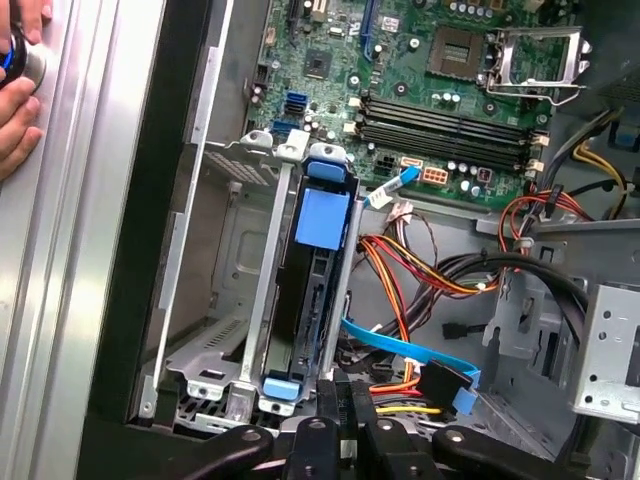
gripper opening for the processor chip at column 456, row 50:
4.1 cm.
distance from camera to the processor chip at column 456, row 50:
32.5 cm.
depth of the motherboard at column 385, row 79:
32.7 cm.
